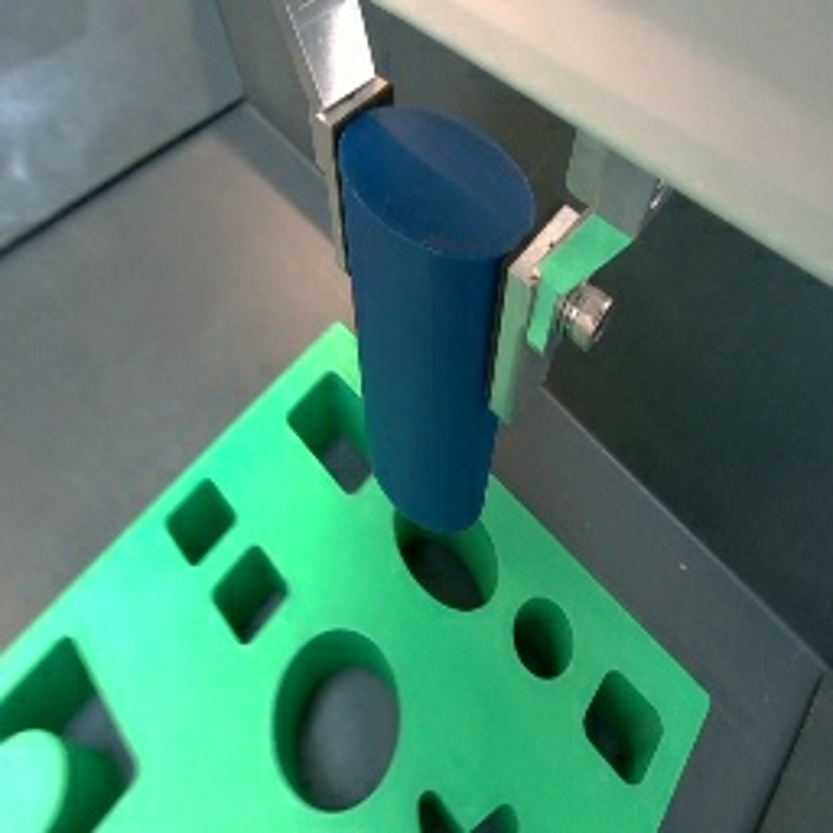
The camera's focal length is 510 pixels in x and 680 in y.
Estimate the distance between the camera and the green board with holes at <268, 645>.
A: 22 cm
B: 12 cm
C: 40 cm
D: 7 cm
A
